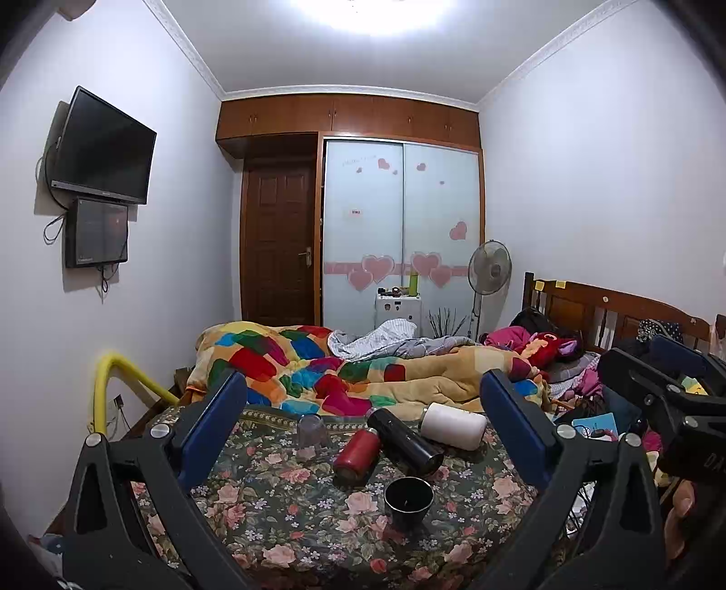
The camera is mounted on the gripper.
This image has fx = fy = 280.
Prompt: Estimate the true distance between the spot at pixel x=431, y=77 and the spot at pixel x=368, y=188.
A. 3.9 ft
B. 18.5 ft
C. 8.5 ft
D. 40.2 ft
Response: A.

Prompt: Estimate the true distance between the spot at pixel x=255, y=131 and the spot at pixel x=376, y=282.
A. 8.6 ft
B. 5.9 ft
Response: B.

Prompt: Estimate the true distance between the spot at pixel x=423, y=349 and the spot at pixel x=214, y=195.
A. 11.4 ft
B. 7.6 ft
Response: B.

Prompt: depth of the spot at pixel x=368, y=188
A. 3.5 ft
B. 7.6 ft
Response: B.

Prompt: Estimate how far from the lens the spot at pixel x=553, y=202 is.
A. 17.5 ft
B. 9.0 ft
C. 2.4 ft
D. 4.6 ft
Response: D.

Prompt: Which is more close to camera, the spot at pixel x=255, y=131 or the spot at pixel x=423, y=349?
A. the spot at pixel x=423, y=349
B. the spot at pixel x=255, y=131
Response: A.

Prompt: I'd like the distance from the camera to the spot at pixel x=214, y=195.
A. 3.7 ft
B. 1.8 ft
C. 14.9 ft
D. 7.4 ft
Response: D.

